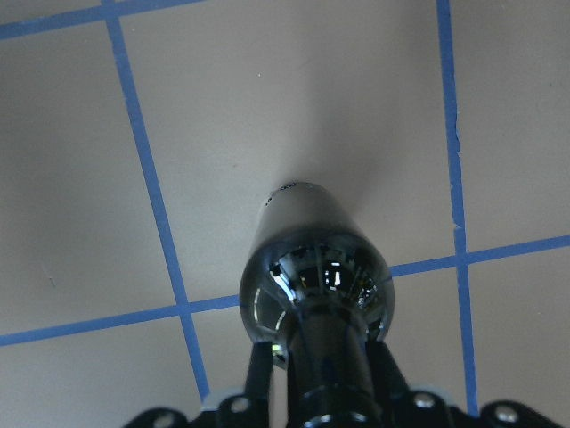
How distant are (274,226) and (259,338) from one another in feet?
0.194

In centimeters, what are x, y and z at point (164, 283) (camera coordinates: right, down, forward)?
(-10.4, 5.9, 35.1)

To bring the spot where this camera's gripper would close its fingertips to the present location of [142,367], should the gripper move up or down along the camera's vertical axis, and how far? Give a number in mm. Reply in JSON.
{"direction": "down", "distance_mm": 80}

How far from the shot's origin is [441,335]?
0.369m

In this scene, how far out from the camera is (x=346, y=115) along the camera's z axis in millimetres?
322

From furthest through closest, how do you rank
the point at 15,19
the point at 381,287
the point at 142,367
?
the point at 142,367 → the point at 15,19 → the point at 381,287

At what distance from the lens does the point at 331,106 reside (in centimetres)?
32.0

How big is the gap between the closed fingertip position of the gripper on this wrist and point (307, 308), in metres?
0.021

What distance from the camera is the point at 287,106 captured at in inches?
12.56

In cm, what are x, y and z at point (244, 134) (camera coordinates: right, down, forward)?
(-3.3, -6.2, 32.3)

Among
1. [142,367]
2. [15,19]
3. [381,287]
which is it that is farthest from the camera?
[142,367]

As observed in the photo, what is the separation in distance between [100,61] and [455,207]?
300 millimetres

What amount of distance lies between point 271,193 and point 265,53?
10.6cm

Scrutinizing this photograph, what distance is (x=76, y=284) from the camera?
13.75 inches

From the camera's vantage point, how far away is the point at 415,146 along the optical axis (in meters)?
0.329

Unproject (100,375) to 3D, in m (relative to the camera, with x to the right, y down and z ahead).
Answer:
(-0.167, 0.145, 0.370)

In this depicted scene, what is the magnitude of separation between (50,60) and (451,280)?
1.195ft

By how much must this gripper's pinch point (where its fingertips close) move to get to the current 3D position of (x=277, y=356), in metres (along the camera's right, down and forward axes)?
(-0.016, 0.002, 0.014)

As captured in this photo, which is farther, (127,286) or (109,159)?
(127,286)

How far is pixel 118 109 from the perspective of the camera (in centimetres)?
31.7

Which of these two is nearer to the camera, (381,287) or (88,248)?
(381,287)

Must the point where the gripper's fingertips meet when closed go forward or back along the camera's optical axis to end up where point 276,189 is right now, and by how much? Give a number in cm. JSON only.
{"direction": "forward", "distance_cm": 17.4}

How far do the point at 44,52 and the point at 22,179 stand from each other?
100 mm

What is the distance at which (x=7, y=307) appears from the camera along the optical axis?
1.158ft

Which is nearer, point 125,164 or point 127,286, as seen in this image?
point 125,164

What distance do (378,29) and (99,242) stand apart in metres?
0.276

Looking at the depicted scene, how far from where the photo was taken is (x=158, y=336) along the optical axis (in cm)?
36.3
